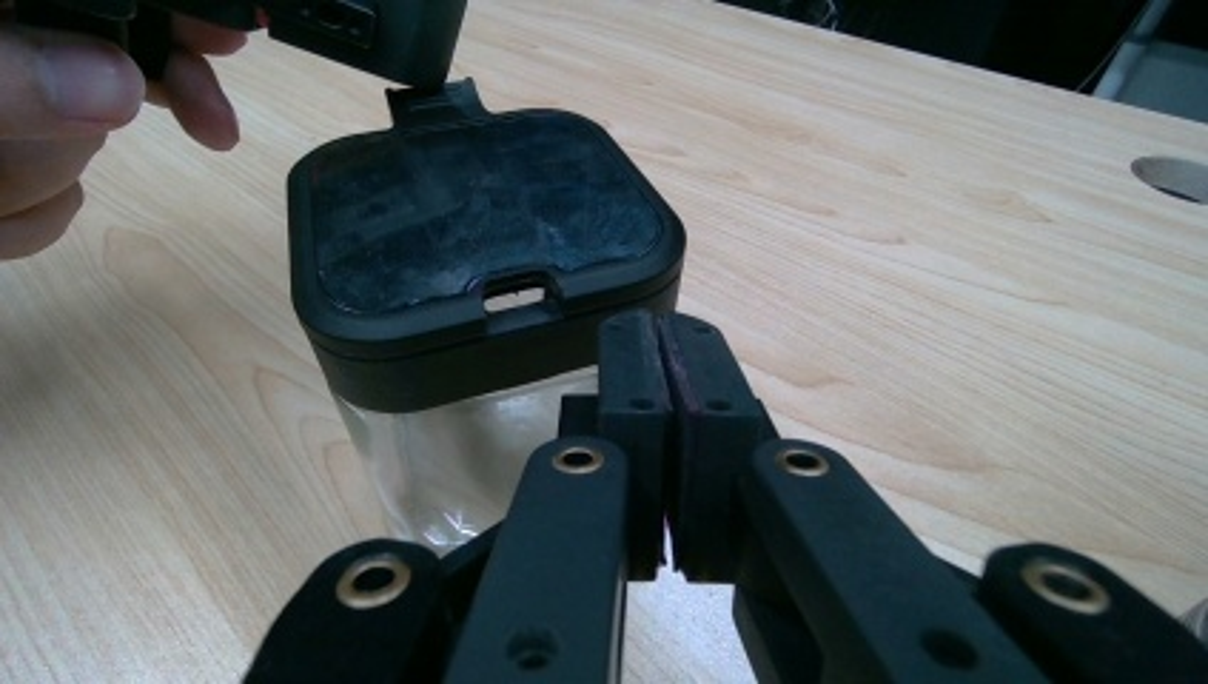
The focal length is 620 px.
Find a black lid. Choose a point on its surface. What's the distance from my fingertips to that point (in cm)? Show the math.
Where the fingertips would meet: pixel (652, 378), depth ≈ 11.2 cm
Black lid: pixel (460, 206), depth ≈ 12.3 cm
Ahead = object depth - fingertip depth = 12.3 - 11.2 = 1.1 cm
Right of the fingertips ≈ -3.7 cm
Down from the fingertips ≈ -3.3 cm
Total distance = √(ahead² + right² + down²) = √(1.1² + (-3.7)² + (-3.3)²) = 5.1 cm
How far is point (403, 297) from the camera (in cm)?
10.5
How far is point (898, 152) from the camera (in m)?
0.326
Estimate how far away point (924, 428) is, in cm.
19.5
